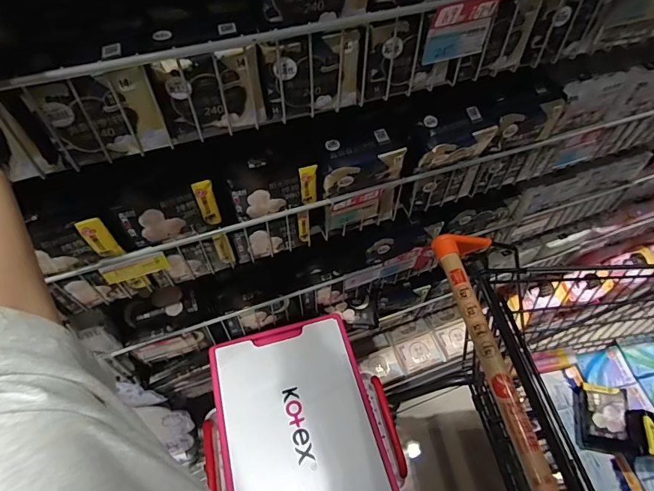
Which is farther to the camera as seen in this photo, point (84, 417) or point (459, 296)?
point (459, 296)

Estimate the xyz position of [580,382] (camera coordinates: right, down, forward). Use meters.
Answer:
(0.600, 0.323, 0.975)

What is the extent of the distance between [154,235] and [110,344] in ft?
1.00

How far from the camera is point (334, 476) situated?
72.6cm

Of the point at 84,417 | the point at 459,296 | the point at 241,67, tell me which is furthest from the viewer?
the point at 459,296

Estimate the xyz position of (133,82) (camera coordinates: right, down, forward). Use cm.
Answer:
(-17.5, -14.8, 39.0)

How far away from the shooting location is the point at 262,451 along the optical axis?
74.5 cm

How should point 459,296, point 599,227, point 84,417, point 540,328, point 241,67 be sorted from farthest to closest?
point 599,227 > point 540,328 > point 459,296 > point 241,67 > point 84,417

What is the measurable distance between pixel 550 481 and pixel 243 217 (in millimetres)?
474

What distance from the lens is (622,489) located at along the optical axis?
0.86 meters

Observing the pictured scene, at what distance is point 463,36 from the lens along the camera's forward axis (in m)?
0.47

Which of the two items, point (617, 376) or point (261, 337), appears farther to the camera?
point (617, 376)

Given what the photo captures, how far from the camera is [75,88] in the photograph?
1.235 ft

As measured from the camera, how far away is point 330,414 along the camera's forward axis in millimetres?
779

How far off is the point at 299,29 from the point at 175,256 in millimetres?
348

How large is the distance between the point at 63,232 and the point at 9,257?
0.964ft

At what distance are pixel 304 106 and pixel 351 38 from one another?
0.278ft

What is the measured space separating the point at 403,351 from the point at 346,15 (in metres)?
1.02

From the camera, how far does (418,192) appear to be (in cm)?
69.8

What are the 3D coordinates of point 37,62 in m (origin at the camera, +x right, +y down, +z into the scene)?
(-0.263, -0.166, 0.392)

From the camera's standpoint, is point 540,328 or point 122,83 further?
point 540,328

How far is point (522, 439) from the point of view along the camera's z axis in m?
0.45

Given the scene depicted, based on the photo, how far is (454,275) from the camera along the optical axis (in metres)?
0.56
